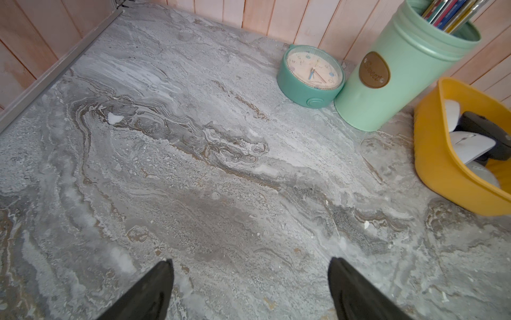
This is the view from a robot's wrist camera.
depth reading for the white mouse located at x=451, y=104	33.5 cm
object width the green clock located at x=311, y=80	11.2 cm
the storage box located at x=442, y=171 depth (from camera)	27.0 cm
